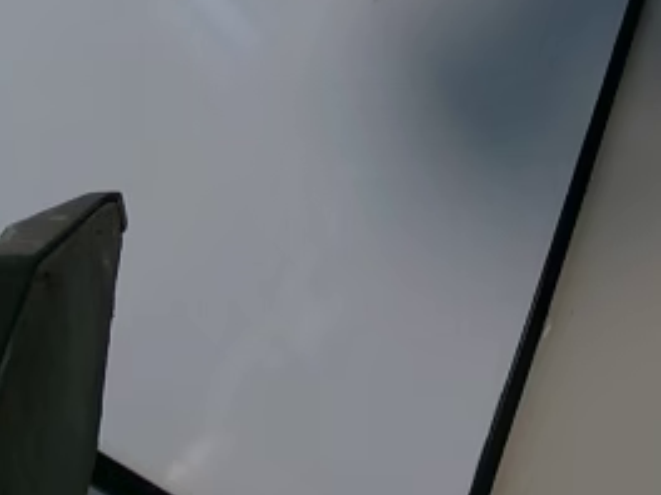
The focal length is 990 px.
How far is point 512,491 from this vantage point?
0.303ft

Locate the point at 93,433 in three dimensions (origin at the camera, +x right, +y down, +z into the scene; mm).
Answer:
(-17, 13, 70)

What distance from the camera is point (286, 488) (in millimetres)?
77

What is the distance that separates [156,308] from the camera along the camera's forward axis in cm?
7.5

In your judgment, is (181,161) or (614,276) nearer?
(181,161)

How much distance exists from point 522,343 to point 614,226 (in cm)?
2.2

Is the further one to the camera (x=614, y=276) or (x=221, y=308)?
(x=614, y=276)

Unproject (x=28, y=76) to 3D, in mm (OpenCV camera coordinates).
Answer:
(-23, -13, 74)

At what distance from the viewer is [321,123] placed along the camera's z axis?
0.089 metres

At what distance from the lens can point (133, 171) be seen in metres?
0.077

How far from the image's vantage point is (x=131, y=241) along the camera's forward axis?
76mm

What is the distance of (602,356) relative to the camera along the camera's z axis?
100mm

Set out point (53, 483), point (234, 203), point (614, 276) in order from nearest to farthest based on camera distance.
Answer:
point (53, 483), point (234, 203), point (614, 276)

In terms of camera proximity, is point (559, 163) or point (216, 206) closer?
point (216, 206)

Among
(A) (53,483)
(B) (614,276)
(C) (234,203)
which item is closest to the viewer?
(A) (53,483)

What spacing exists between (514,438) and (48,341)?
0.050m

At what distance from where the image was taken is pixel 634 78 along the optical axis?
0.119 meters

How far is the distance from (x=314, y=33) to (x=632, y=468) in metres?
0.050

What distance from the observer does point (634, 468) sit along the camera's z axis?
0.306ft

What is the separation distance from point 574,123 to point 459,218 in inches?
0.90

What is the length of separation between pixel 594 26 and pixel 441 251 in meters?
0.041

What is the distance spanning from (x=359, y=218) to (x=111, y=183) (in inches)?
0.91

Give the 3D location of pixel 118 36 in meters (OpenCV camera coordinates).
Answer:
(-0.017, -0.017, 0.080)
